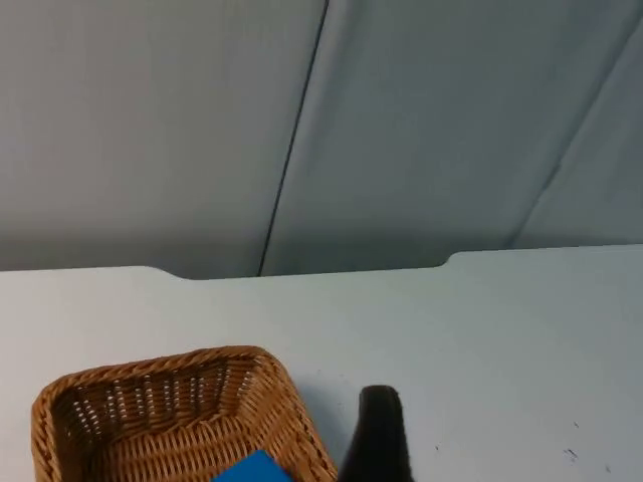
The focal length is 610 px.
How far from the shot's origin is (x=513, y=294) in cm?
83.9

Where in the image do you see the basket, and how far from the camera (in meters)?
[152, 402], 0.519 meters

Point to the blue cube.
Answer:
[251, 470]

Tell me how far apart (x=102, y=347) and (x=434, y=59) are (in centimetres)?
46.6

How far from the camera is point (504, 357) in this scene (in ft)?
2.38

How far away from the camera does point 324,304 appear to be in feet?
2.38

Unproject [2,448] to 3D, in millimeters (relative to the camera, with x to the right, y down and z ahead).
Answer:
(-255, 155, 492)

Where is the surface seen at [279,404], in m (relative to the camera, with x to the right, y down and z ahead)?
(-0.038, 0.128, 0.520)

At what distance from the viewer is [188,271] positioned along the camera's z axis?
2.581 feet

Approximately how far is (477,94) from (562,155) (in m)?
0.20

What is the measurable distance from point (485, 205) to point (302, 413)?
50.7 centimetres

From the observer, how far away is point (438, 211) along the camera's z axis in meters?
0.87

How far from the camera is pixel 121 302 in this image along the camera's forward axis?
0.65 meters

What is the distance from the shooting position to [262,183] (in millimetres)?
734

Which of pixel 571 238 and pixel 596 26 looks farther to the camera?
pixel 571 238

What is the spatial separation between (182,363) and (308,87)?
32.7cm

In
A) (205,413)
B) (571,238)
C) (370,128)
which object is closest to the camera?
(205,413)

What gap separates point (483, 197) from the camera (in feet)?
2.89

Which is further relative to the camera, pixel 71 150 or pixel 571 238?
pixel 571 238
